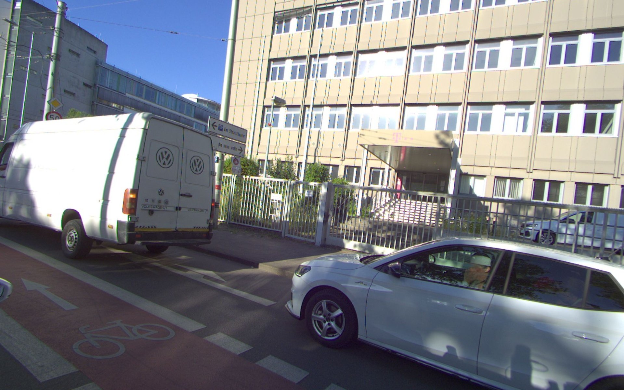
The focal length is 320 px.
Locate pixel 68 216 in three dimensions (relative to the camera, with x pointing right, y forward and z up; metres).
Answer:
(-4.62, 6.06, -0.23)

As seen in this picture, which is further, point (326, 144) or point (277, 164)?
point (326, 144)

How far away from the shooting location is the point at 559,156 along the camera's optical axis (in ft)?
71.8

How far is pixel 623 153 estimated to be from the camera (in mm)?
20347

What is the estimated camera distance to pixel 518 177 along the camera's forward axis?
74.8ft

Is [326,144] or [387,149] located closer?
[387,149]

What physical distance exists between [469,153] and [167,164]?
23764mm

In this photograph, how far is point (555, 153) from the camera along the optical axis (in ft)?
72.1

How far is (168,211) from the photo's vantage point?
5.67 m

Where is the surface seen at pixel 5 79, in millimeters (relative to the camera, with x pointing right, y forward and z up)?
(-46556, 48400, 18060)

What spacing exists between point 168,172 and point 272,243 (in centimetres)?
478

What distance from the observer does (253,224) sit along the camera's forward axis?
40.1ft

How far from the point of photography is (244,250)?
8497mm

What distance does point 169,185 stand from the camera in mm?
5667

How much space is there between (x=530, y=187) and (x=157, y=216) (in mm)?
24665

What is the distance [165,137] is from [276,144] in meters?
26.7

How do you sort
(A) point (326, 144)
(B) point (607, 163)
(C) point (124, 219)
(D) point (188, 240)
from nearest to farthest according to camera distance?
(C) point (124, 219)
(D) point (188, 240)
(B) point (607, 163)
(A) point (326, 144)

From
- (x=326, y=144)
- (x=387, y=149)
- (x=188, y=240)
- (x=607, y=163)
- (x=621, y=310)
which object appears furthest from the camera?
(x=326, y=144)

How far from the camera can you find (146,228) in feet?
17.3

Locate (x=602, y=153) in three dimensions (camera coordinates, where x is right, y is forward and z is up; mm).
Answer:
(18824, 20915, 3129)

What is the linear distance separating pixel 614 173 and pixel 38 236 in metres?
28.9

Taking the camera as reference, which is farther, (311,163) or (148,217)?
(311,163)

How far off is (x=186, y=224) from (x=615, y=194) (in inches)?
1025
